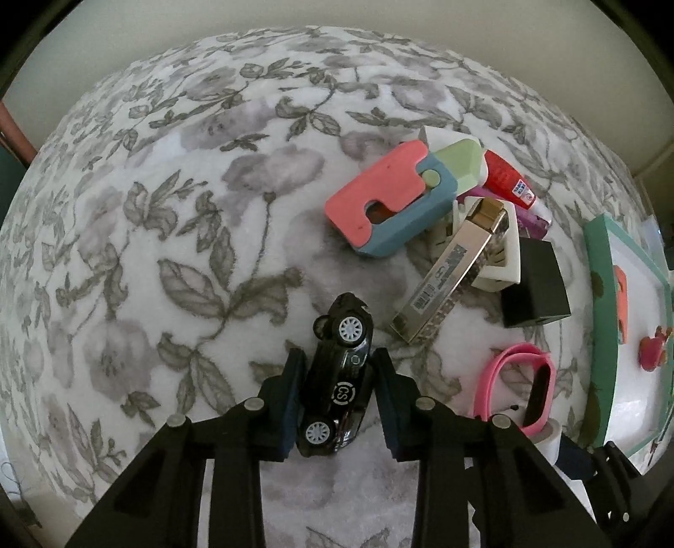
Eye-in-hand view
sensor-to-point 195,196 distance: 14.9 cm.
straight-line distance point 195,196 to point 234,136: 6.0 cm.
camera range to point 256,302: 13.4 cm.
